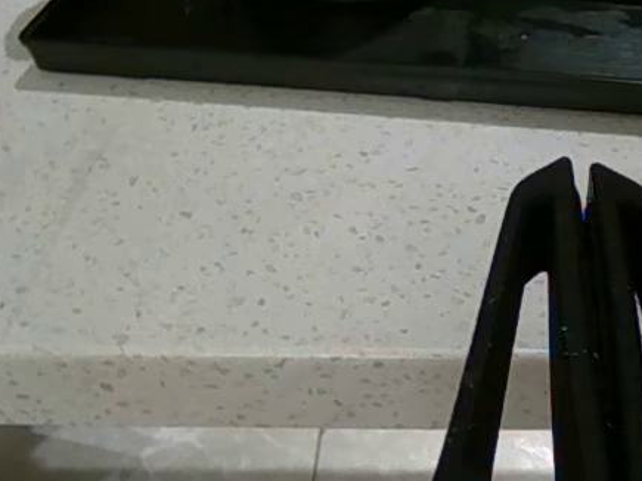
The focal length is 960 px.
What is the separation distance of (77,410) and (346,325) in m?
0.10

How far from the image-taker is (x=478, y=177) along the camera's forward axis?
369 millimetres

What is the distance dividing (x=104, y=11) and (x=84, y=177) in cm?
11.8

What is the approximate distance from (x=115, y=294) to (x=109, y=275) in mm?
11

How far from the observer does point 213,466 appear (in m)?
1.31

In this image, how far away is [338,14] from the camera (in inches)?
18.20

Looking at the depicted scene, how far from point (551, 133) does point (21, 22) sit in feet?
0.86

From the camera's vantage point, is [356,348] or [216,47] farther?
[216,47]

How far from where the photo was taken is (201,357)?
32.3 cm

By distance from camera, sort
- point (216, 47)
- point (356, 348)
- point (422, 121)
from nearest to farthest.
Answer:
point (356, 348) → point (422, 121) → point (216, 47)

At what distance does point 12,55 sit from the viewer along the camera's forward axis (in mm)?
469

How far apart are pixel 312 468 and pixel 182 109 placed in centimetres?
93.0

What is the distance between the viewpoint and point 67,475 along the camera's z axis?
4.384 ft

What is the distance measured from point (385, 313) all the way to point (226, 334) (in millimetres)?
53

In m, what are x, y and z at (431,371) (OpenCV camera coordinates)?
(0.037, 0.043, 0.311)

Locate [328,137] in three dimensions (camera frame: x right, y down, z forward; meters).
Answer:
(0.005, -0.042, 0.399)

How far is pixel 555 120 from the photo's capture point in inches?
15.39

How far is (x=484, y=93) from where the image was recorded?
399 mm

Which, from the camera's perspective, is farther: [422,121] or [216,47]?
[216,47]

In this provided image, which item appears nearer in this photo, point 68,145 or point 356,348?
point 356,348

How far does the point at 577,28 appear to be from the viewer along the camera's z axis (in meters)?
0.43

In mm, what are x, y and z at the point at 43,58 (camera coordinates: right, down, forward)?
(-117, -79, 446)

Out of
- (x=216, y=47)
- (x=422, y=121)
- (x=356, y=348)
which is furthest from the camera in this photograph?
(x=216, y=47)
